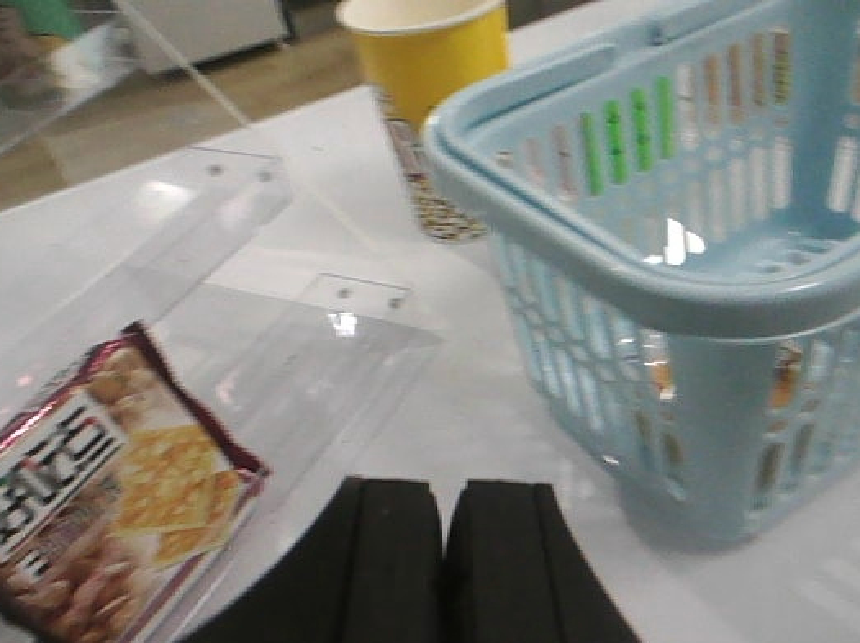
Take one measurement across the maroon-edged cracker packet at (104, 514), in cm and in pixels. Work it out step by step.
Actual span ≈ 12.3 cm
Opposite edges: (15, 416), (177, 595)
Apparent span = √((177 − 15)² + (595 − 416)²) = 241 px
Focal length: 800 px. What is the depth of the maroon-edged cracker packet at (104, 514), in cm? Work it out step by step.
Depth = focal length × actual span / apparent span = 800 × 12.3 / 241 = 40.8 cm
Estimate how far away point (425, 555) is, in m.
0.095
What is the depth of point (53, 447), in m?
0.375
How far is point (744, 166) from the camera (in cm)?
52.8
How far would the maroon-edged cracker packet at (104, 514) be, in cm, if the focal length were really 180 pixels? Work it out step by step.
Depth = focal length × actual span / apparent span = 180 × 12.3 / 241 = 9.2 cm
